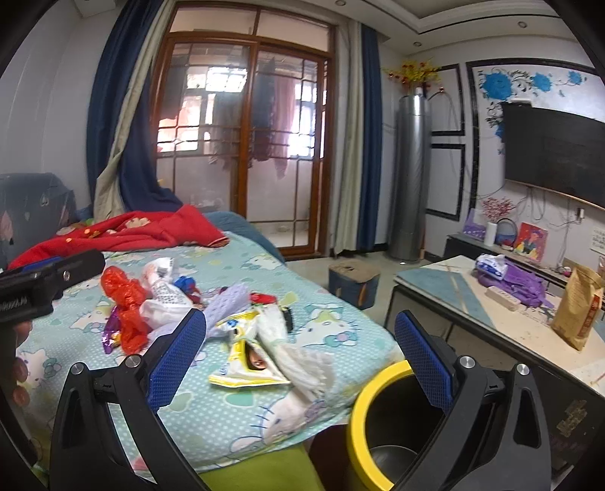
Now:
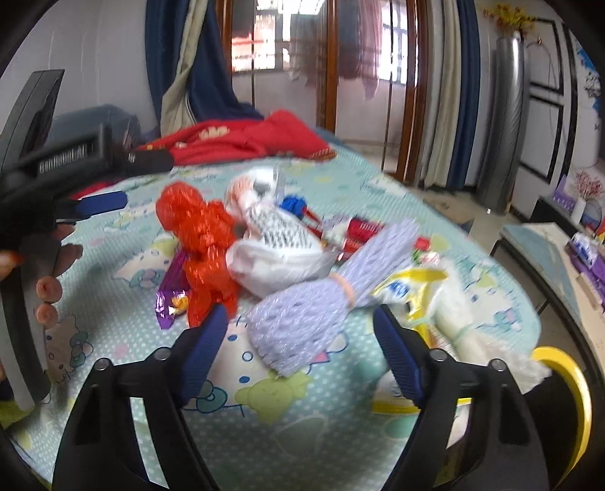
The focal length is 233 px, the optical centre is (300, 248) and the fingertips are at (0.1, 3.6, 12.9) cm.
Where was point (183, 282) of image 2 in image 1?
[117, 324]
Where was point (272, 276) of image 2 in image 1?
[163, 319]
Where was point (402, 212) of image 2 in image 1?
[268, 281]
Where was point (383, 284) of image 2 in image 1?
[223, 321]
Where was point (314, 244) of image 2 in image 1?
[187, 303]
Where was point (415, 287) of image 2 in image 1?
[242, 322]
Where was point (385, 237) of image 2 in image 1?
[223, 295]
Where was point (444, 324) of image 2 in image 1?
[262, 340]
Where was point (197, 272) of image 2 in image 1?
[125, 315]
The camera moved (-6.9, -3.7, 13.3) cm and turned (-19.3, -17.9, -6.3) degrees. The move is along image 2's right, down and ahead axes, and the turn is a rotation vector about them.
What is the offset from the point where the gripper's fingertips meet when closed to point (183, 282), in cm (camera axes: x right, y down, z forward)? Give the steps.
Match in image 1: (117, 324)
Lens distortion: too large to triangulate
Depth by eye ≈ 16.1 cm
Right of the camera ≈ -9.0 cm
Down from the camera ≈ 2.6 cm
Offset = (right, down, depth) − fingertips = (-9.0, 2.6, 16.1) − (0.1, 3.6, 12.9) = (-9.1, -1.0, 3.2) cm
Between the fingers? no
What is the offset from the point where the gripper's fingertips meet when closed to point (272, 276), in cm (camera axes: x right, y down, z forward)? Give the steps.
Match in image 1: (163, 319)
Lens distortion: too large to triangulate
Depth by eye ≈ 14.7 cm
Right of the camera = (x − centre x) × depth / focal length = (272 − 300) × 14.7 / 233 = -1.8 cm
Down from the camera = (y − centre y) × depth / focal length = (276 − 248) × 14.7 / 233 = 1.8 cm
Offset = (right, down, depth) − fingertips = (-1.8, 1.8, 14.7) − (0.1, 3.6, 12.9) = (-1.9, -1.8, 1.8) cm
Between the fingers? no
